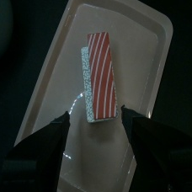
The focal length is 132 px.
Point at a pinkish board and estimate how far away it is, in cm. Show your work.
Location: (141, 46)
Endpoints: (37, 81), (150, 116)
Apparent span = √((150 - 37)² + (116 - 81)²) = 118 px
Actual span ≈ 15.9 cm
Distance from the camera = focal length × actual span / apparent span = 132 × 15.9 / 118 = 17.8 cm
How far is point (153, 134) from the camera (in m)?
0.084
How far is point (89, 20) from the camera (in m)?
0.204
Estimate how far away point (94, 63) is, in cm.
15.7
